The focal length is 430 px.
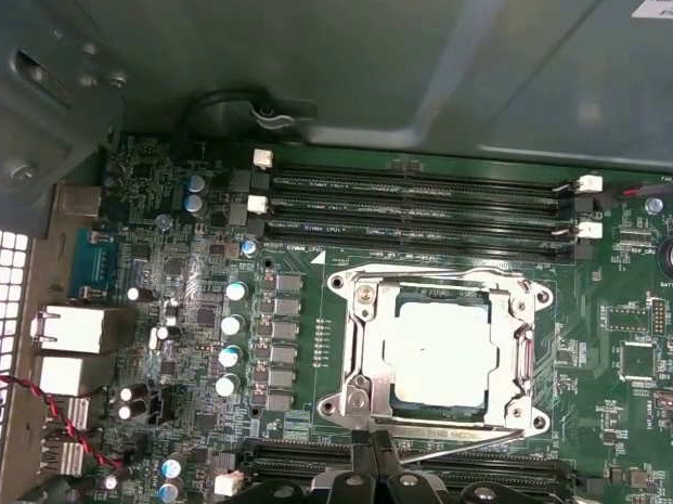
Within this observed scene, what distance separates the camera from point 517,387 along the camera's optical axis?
185 millimetres

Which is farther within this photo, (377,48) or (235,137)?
(235,137)

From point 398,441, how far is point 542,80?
0.499 ft

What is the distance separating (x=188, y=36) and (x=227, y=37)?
0.47 inches

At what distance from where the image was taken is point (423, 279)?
0.632 feet

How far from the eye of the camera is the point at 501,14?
10.9 cm

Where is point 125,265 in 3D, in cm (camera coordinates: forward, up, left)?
(19.4, -0.6, 9.7)

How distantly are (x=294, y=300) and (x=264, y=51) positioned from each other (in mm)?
98

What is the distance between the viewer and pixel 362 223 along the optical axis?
0.647 ft

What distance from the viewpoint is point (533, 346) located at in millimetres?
189

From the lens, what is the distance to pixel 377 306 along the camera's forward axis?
18.7 cm

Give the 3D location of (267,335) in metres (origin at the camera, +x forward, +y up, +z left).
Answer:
(0.191, -0.037, 0.031)

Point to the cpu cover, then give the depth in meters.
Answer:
[367,340], 0.186 meters

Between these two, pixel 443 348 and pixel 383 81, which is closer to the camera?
pixel 383 81

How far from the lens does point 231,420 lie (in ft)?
0.615

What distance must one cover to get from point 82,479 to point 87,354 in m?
0.058

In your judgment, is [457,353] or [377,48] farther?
[457,353]

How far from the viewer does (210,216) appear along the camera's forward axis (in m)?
0.198
